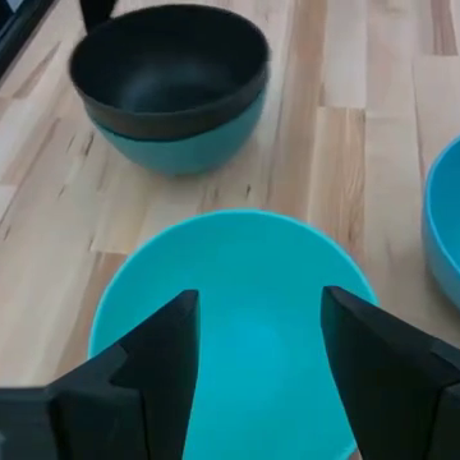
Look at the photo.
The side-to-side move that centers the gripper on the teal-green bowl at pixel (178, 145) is 1.6 in left.
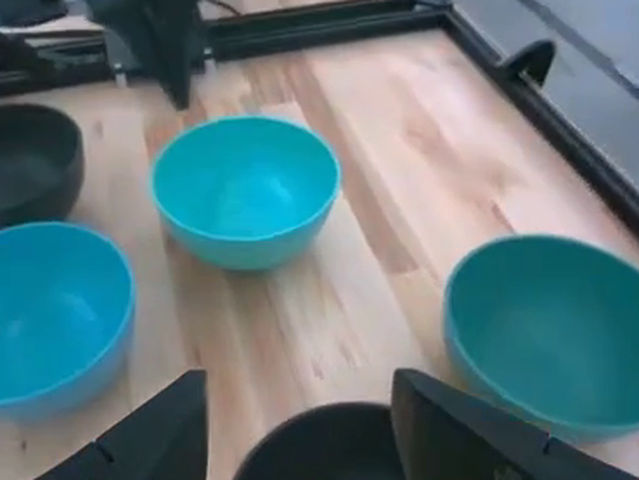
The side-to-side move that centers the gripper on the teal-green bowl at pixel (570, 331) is 8.7 in right.
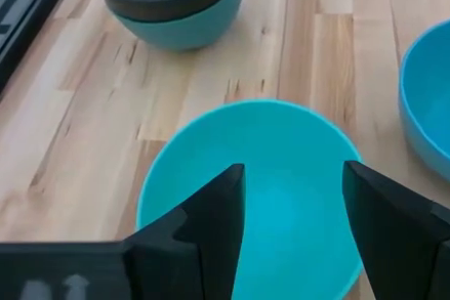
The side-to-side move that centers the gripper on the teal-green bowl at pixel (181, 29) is 3.4 in left.
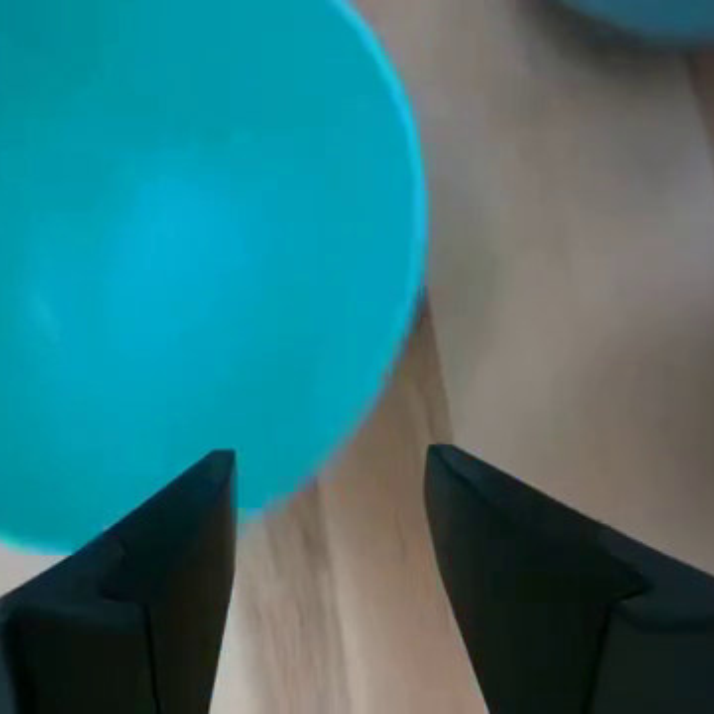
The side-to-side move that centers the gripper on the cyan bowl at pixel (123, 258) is 2.3 in left.
